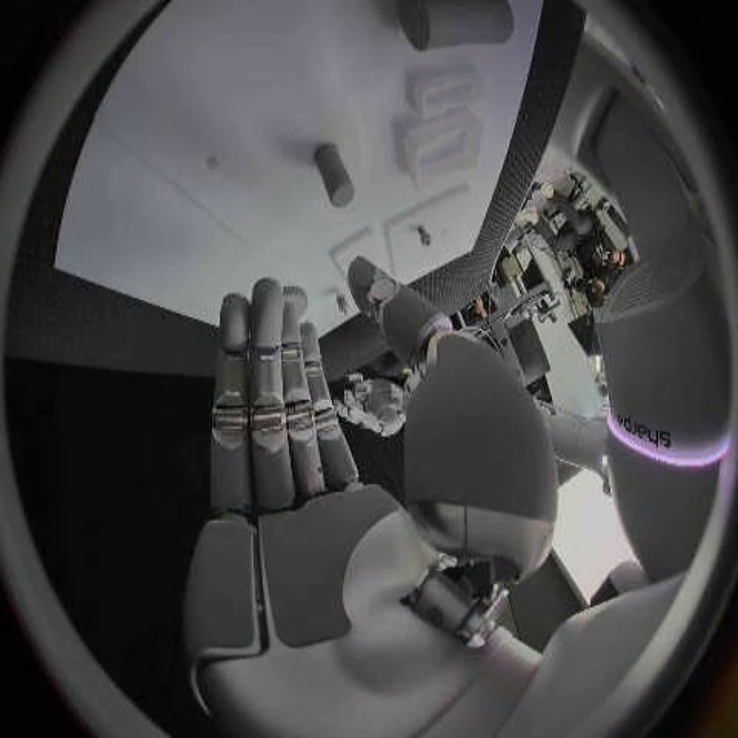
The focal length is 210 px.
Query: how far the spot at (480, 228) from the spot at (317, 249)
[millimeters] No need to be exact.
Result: 266 mm.
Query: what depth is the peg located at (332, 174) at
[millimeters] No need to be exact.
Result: 112 mm.
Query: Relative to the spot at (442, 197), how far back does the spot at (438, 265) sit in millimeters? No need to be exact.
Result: 145 mm.
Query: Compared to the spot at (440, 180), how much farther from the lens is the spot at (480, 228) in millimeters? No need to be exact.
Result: 104 mm.
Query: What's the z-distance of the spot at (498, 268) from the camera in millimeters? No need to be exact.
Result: 1108 mm.
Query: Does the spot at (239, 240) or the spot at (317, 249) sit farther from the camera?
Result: The spot at (317, 249).
